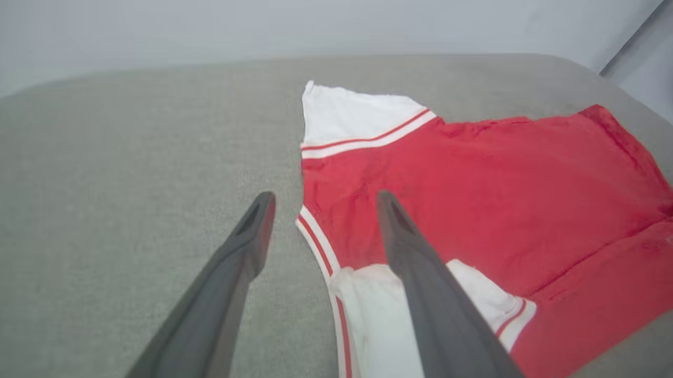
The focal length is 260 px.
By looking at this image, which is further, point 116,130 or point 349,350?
point 116,130

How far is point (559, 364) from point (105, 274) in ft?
1.124

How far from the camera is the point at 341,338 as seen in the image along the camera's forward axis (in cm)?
17.8

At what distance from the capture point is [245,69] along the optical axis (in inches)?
14.74

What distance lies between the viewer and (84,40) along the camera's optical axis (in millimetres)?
474

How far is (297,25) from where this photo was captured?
21.70 inches

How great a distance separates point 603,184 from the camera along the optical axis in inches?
11.22

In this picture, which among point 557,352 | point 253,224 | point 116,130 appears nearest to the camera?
point 253,224

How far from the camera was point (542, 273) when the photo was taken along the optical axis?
218mm

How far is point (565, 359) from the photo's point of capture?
0.597ft

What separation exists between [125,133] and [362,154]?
25.4 centimetres

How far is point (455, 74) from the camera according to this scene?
0.409 meters

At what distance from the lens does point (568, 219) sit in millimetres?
252

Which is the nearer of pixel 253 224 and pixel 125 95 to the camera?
pixel 253 224

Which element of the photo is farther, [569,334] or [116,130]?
[116,130]

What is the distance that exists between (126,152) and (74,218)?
77 mm

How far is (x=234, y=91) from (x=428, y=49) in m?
0.558

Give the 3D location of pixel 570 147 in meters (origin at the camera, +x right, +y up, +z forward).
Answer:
(0.297, 0.043, 0.317)

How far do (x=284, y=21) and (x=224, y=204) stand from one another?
1.560 ft

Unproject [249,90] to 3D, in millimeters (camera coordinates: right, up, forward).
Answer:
(-112, 118, 334)

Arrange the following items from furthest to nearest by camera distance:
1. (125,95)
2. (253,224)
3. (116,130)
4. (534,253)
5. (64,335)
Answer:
(125,95)
(116,130)
(534,253)
(64,335)
(253,224)

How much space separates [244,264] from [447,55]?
20.08 inches

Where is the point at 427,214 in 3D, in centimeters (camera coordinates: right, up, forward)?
(8.4, -3.1, 23.6)
